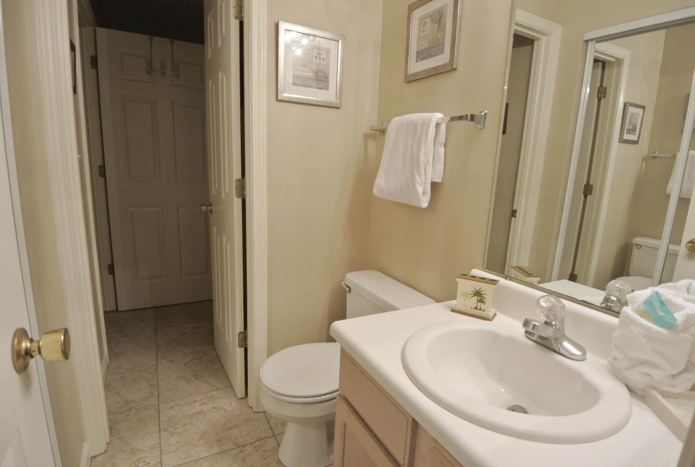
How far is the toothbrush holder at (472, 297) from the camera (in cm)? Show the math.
Edges: (452, 308), (495, 314)
Real span ~ 14.5 cm
Span in pixels = sqrt((495 - 452)**2 + (314 - 308)**2) = 43 px
Focal length ~ 350 px
Depth = focal length * real span / span in pixels = 350 * 14.5 / 43 = 118.0 cm
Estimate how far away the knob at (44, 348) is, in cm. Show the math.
Edges: (11, 349), (70, 349)
Real span ~ 9.5 cm
Span in pixels = 70 - 11 = 59 px
Depth = focal length * real span / span in pixels = 350 * 9.5 / 59 = 56.4 cm
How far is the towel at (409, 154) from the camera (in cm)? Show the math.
Edges: (420, 113), (420, 207)
Real span ~ 39.9 cm
Span in pixels = 207 - 113 = 94 px
Depth = focal length * real span / span in pixels = 350 * 39.9 / 94 = 148.6 cm
